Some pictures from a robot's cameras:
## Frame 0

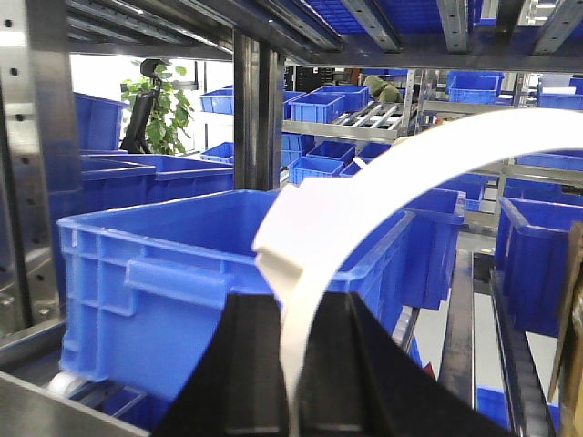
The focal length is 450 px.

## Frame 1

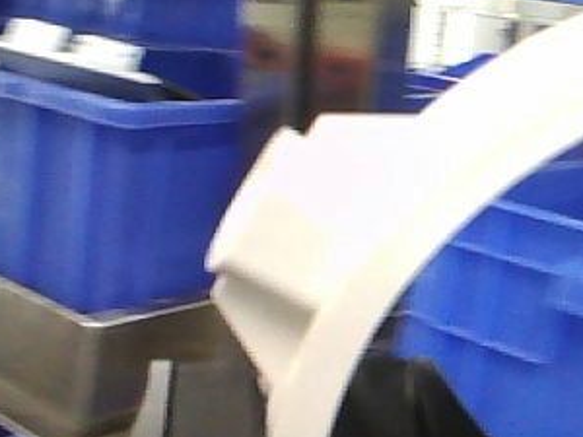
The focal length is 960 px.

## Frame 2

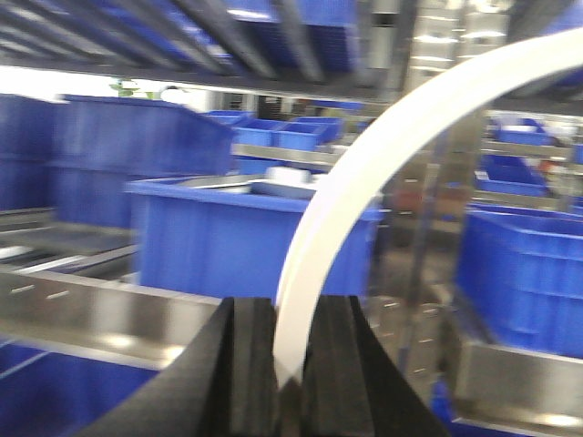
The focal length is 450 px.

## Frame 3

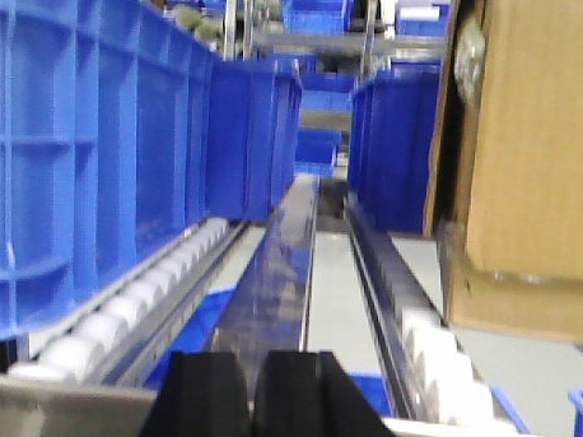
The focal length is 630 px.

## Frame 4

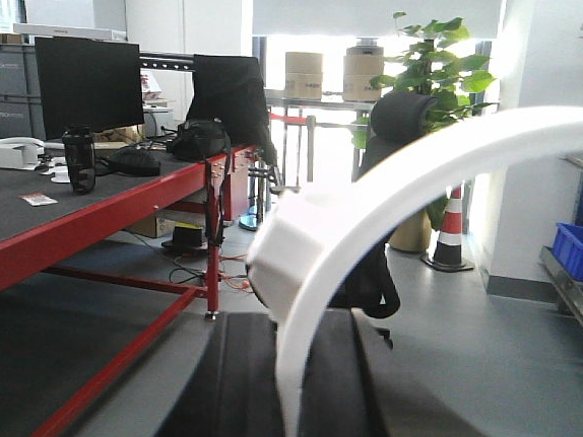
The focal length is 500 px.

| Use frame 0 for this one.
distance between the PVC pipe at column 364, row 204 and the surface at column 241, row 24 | 32 inches |
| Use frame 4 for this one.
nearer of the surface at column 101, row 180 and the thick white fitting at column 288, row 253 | the thick white fitting at column 288, row 253 |
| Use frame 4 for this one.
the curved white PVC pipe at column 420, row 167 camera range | 3 inches |
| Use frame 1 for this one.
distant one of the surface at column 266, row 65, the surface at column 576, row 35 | the surface at column 266, row 65 |
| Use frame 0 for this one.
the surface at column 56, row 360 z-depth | 20 inches |
